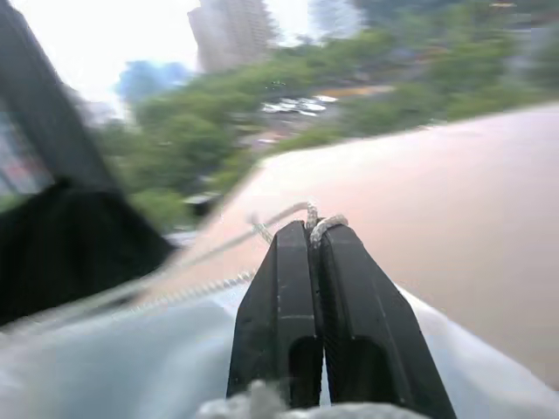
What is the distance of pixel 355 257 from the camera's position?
0.243ft

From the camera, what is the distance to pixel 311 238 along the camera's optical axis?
3.39 inches

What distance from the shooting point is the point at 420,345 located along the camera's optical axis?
59 millimetres

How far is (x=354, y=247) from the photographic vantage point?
77 millimetres

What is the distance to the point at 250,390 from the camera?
0.183 feet

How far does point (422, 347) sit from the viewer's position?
0.194ft

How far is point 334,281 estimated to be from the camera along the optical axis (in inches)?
2.64

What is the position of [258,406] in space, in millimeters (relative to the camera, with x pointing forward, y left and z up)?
(54, 3, -30)

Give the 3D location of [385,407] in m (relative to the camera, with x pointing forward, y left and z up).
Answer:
(0.054, -0.017, -0.031)

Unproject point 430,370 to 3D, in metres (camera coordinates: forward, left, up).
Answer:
(0.057, -0.025, -0.026)

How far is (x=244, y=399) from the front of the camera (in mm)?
55

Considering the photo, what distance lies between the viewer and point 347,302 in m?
0.062
